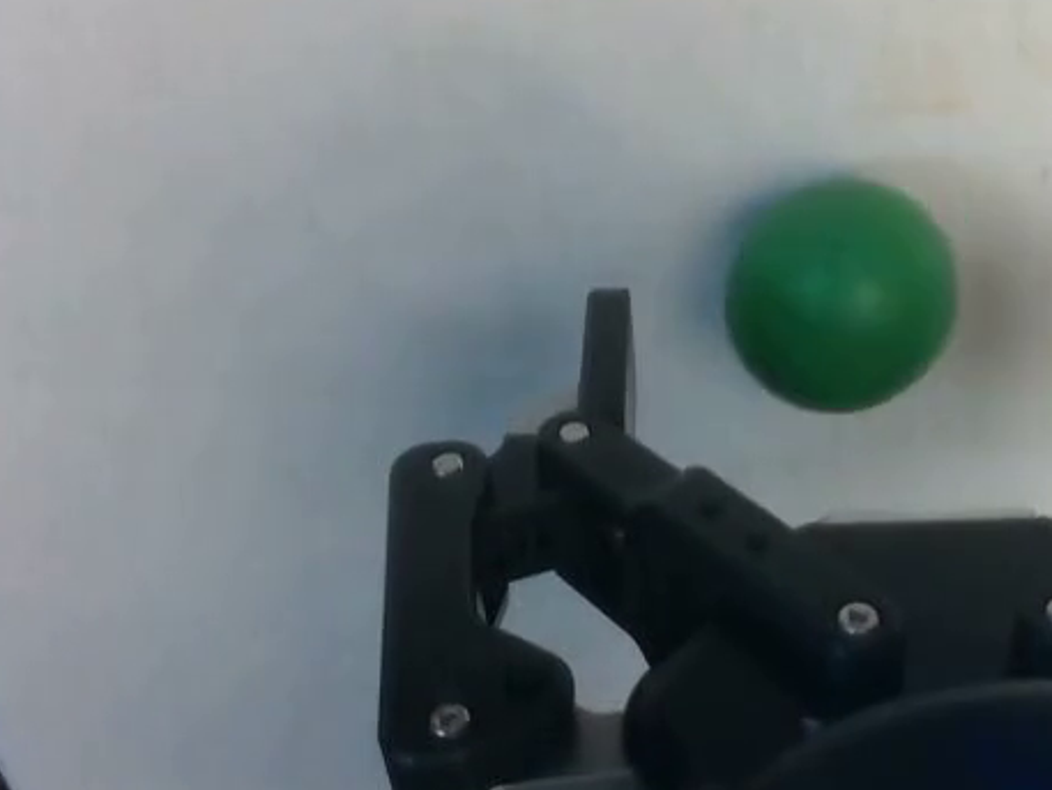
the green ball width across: 4.0 centimeters.
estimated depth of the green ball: 23.7 centimeters.
